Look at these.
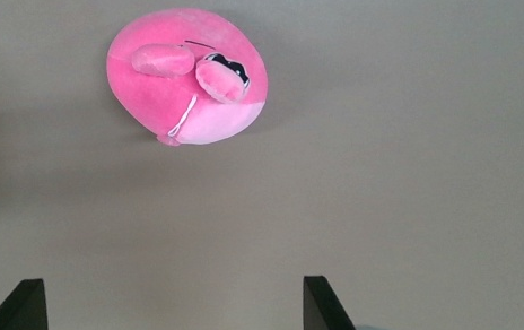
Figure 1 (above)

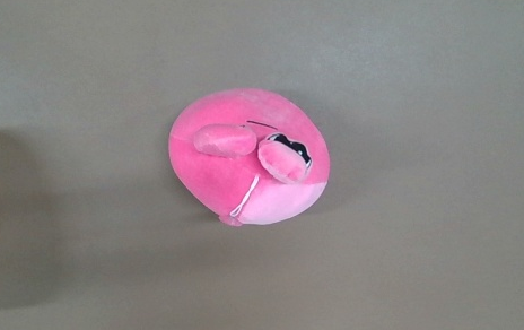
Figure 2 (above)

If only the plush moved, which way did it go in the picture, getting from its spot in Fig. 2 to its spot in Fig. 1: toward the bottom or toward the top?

toward the top

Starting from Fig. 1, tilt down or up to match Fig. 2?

up

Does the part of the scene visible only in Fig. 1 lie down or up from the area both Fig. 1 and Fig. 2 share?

down

